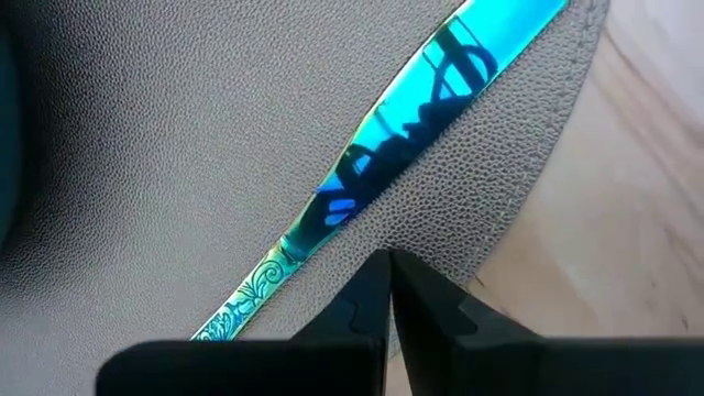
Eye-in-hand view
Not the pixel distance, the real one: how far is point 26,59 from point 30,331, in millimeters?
112 millimeters
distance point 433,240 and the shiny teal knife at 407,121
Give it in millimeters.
35 millimeters
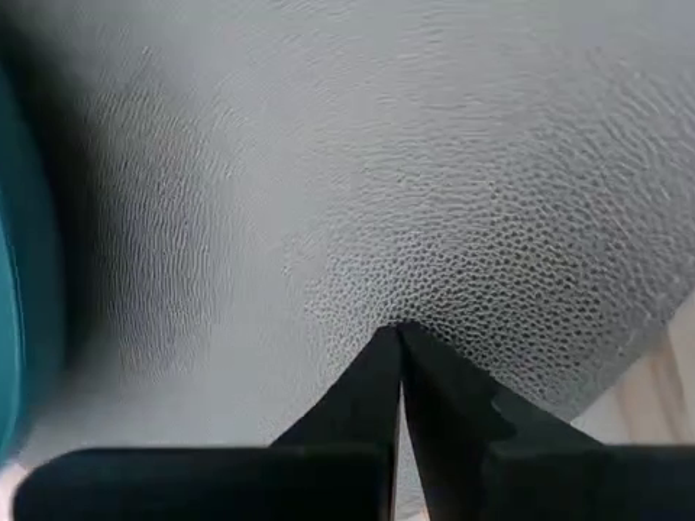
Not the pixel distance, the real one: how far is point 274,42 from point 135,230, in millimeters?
63 millimeters
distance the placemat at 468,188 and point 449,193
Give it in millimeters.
4 millimeters
